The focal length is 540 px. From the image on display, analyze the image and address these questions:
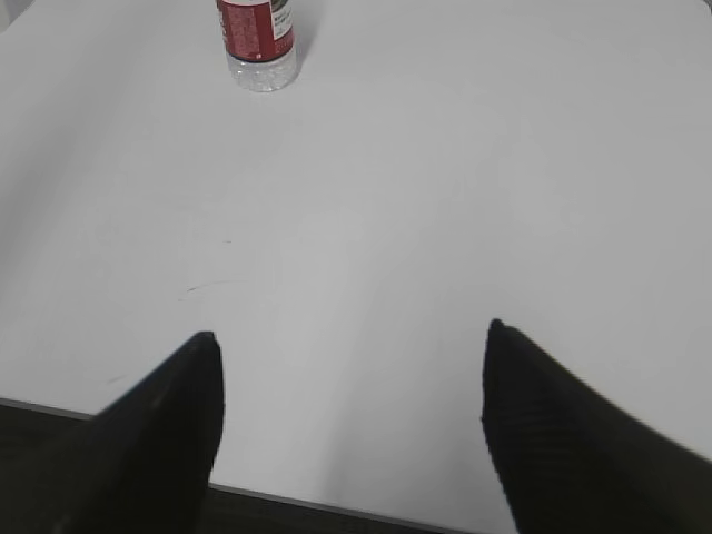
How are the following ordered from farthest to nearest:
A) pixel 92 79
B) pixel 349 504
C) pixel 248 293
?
pixel 92 79, pixel 248 293, pixel 349 504

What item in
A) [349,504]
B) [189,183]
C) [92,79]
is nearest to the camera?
[349,504]

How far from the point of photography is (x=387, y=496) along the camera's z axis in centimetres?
31.1

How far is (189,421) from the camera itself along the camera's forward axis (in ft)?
0.322

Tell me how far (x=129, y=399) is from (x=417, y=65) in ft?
1.650

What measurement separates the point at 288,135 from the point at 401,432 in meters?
0.271

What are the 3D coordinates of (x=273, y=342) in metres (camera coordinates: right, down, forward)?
(-0.057, 0.064, 0.364)

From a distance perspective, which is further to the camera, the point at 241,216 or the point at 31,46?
the point at 31,46

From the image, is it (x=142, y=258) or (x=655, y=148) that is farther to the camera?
(x=655, y=148)

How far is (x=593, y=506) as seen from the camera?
78 mm

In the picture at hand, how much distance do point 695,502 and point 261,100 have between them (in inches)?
19.17

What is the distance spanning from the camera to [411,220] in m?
0.426

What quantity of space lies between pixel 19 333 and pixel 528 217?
1.225 ft

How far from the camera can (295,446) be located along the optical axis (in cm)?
32.6

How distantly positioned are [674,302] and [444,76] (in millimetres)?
285

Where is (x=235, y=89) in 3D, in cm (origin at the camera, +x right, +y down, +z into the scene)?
(-11.5, -14.7, 51.2)

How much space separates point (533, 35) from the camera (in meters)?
0.570

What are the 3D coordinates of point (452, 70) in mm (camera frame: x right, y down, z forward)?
(91, -172, 535)

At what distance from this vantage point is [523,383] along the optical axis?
0.336 feet

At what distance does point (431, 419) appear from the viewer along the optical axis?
33.6 centimetres

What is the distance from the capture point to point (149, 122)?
0.484 metres

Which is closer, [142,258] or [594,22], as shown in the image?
[142,258]

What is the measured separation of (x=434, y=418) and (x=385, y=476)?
0.150ft
